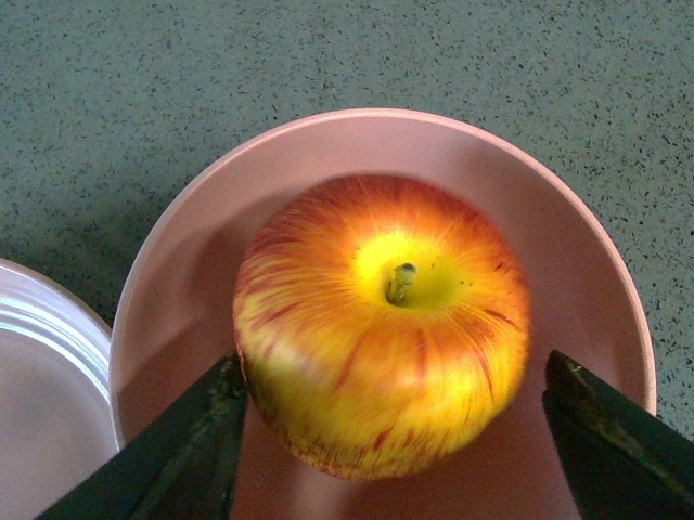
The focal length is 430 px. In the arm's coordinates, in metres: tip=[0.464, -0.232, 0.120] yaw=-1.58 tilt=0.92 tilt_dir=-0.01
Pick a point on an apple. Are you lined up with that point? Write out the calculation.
Apple: at (383, 324)
Going straight down, the gripper lands at: (384, 357)
Error right in the image ≈ -0.002 m
Error up in the image ≈ 0.003 m
Image right, in the arm's axes = (cos(yaw), sin(yaw)) = (cos(-1.58), sin(-1.58)) = (-0.009, -1.000)
Image up, in the arm's axes = (-sin(yaw), cos(yaw)) = (1.000, -0.009)
Move = error right * image right + error up * image up = -0.002 * (-0.009, -1.000) + 0.003 * (1.000, -0.009) = (0.003, 0.002) m
New position = tip + move = (0.464, -0.232) + (0.003, 0.002) = (0.467, -0.230) m
Distance to move = sqrt(0.003^2 + 0.002^2) = 0.004 m
Lined up (within 0.02 m)? 0.004 < 0.02, so yes
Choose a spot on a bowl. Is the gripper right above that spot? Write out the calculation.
Bowl: at (172, 315)
Going straight down, the gripper lands at: (384, 357)
Error right in the image ≈ -0.056 m
Error up in the image ≈ 0.011 m
Image right, in the arm's axes = (cos(yaw), sin(yaw)) = (cos(-1.58), sin(-1.58)) = (-0.009, -1.000)
Image up, in the arm's axes = (-sin(yaw), cos(yaw)) = (1.000, -0.009)
Move = error right * image right + error up * image up = -0.056 * (-0.009, -1.000) + 0.011 * (1.000, -0.009) = (0.012, 0.056) m
New position = tip + move = (0.464, -0.232) + (0.012, 0.056) = (0.476, -0.176) m
Distance to move = sqrt(0.012^2 + 0.056^2) = 0.057 m
Lined up (within 0.02 m)? 0.057 >= 0.02, so no
